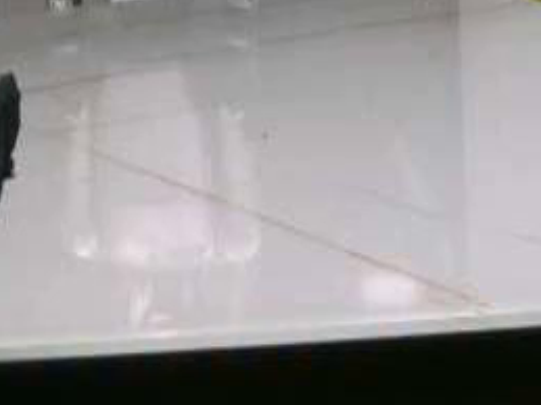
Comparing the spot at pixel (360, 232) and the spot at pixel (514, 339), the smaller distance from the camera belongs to the spot at pixel (514, 339).
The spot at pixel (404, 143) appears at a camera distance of 30 centimeters.
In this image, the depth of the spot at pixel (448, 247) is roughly 21 centimeters.
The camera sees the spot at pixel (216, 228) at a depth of 24 centimeters.
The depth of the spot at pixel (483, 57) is 41 centimeters.
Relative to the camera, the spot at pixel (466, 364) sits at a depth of 19 centimeters.
